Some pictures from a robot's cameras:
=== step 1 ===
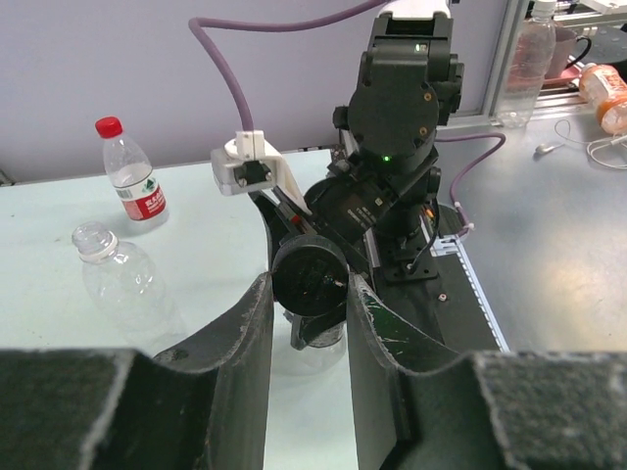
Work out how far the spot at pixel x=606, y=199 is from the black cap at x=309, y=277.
Roughly 62.5 centimetres.
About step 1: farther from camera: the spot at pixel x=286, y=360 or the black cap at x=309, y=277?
The black cap at x=309, y=277 is deeper.
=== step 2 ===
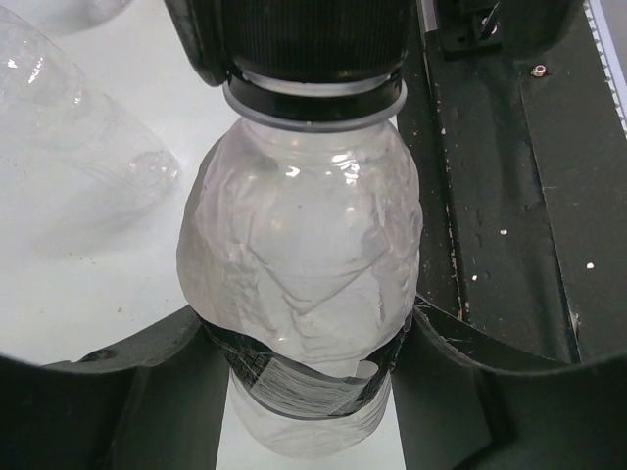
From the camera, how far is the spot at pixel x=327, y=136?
6.9 centimetres, roughly.
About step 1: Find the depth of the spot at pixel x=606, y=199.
57.4 centimetres from the camera.
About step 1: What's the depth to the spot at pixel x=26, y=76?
67.0 centimetres.
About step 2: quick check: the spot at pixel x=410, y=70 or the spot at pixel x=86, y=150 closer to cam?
Closer: the spot at pixel x=86, y=150
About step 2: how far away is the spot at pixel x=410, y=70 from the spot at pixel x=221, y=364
That's roughly 30.2 centimetres.
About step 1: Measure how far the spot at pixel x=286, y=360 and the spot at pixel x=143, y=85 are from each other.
It comes to 75.6 centimetres.
